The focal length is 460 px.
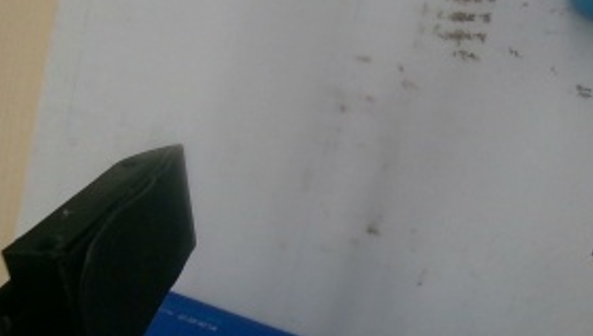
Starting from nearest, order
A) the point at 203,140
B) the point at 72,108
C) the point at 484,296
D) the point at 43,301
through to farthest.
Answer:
the point at 43,301
the point at 484,296
the point at 203,140
the point at 72,108

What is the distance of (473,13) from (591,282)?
0.549ft

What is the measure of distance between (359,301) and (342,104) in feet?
0.40

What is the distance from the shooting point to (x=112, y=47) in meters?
0.32

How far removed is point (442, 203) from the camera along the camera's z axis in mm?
264

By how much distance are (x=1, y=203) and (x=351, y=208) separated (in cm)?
27.4

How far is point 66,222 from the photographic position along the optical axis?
0.07m

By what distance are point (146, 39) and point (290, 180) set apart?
0.434 ft

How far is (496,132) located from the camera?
0.826 feet

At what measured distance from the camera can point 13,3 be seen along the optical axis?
0.36 metres

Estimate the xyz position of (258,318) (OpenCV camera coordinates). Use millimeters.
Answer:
(-23, 96, 304)

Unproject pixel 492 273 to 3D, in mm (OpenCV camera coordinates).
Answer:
(115, 62, 260)

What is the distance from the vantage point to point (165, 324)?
28.0 centimetres

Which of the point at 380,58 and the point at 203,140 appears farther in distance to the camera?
the point at 203,140

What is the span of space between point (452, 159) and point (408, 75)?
5.6 centimetres

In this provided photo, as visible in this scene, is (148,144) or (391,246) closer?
(391,246)

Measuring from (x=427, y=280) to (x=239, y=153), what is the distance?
14.0 cm

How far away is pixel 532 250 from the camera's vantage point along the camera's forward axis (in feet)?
0.83

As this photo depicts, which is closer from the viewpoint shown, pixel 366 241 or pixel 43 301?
pixel 43 301

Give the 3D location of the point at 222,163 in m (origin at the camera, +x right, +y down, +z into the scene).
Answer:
(-0.046, -0.003, 0.301)

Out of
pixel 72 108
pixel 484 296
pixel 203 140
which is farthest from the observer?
pixel 72 108

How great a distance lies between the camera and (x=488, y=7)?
9.70 inches

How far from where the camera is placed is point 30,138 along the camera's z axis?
0.36 m
